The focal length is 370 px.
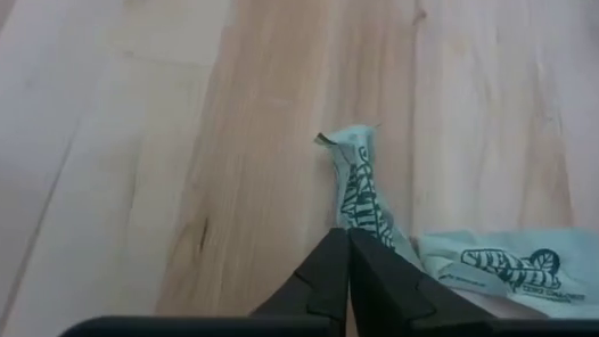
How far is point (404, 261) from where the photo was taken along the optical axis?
0.081 meters

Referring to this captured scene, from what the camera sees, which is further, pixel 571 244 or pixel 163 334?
pixel 571 244

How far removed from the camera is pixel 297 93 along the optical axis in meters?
0.137

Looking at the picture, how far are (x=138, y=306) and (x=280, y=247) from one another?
0.046 m

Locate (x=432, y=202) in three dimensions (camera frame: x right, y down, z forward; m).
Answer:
(0.044, 0.011, 0.121)

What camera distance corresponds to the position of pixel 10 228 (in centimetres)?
12.2

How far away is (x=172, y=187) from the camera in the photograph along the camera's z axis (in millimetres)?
125

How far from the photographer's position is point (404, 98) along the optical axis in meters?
0.135

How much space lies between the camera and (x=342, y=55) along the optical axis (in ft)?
0.468

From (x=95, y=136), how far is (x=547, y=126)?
16.2 cm

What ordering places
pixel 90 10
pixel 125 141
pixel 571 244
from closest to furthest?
pixel 571 244
pixel 125 141
pixel 90 10

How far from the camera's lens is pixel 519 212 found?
0.390 ft

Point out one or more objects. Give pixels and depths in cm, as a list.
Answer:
- green-and-white wrapper (361, 194): 11.6 cm

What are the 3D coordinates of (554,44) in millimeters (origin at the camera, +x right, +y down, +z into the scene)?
(101, -49, 142)

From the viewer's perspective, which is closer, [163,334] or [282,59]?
[163,334]

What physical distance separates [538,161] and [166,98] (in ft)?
0.441

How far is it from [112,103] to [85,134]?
0.015 m

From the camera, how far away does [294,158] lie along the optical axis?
0.128 metres
